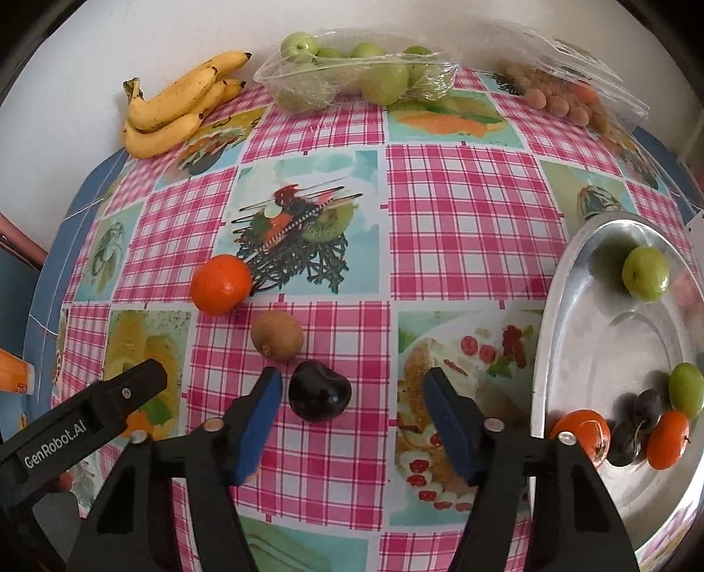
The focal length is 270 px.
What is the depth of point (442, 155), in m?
0.17
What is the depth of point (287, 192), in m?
0.18
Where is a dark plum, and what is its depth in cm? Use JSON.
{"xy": [319, 394], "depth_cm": 11.0}
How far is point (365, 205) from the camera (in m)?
0.16
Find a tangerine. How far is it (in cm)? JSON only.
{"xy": [221, 283], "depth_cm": 12.8}
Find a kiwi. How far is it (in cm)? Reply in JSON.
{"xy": [277, 334], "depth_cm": 12.0}
